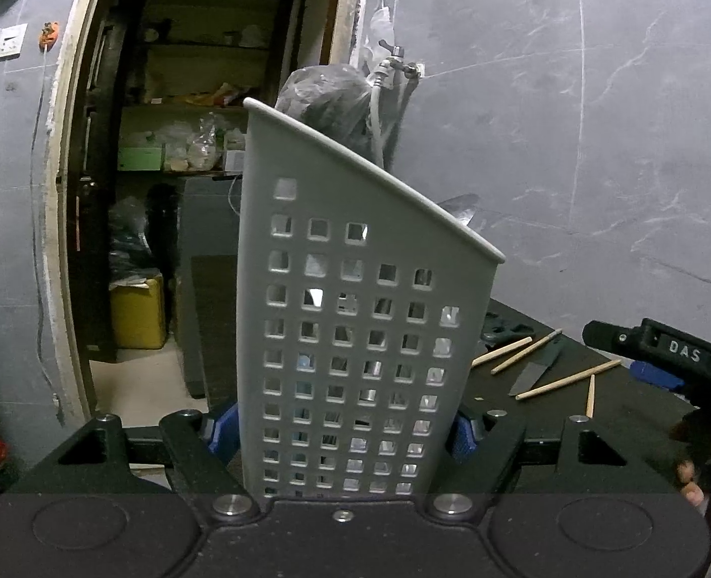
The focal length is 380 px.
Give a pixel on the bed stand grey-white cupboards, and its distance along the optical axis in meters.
No bed stand grey-white cupboards visible

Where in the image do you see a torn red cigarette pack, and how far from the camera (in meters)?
Not in frame

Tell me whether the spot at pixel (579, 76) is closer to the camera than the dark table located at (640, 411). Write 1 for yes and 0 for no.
0

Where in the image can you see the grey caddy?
(359, 320)

